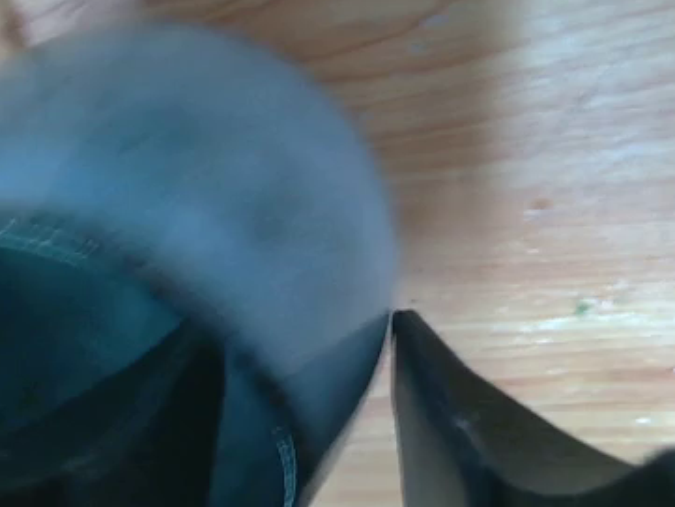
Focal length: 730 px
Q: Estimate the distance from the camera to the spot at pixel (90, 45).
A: 125 millimeters
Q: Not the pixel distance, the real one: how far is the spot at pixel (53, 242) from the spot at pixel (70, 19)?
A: 98 millimeters
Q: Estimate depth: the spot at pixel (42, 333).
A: 157 millimeters
